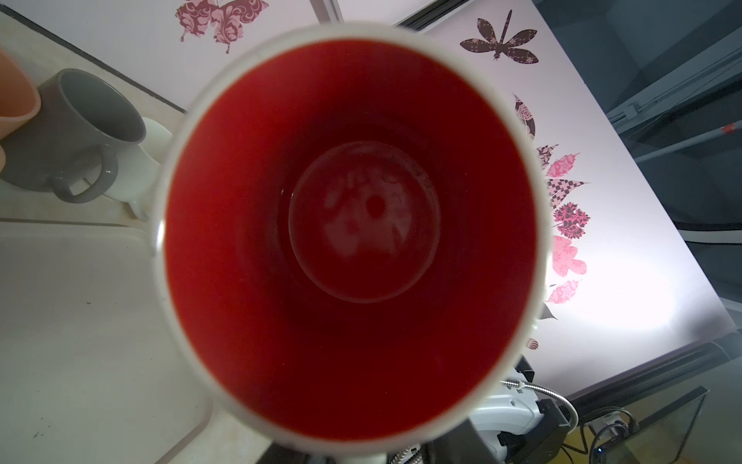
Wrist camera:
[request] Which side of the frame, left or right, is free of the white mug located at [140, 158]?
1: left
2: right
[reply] 2
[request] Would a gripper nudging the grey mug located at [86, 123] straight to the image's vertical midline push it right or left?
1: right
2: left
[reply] 1
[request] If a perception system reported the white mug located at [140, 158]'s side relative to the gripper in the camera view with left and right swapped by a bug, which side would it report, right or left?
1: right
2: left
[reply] 1
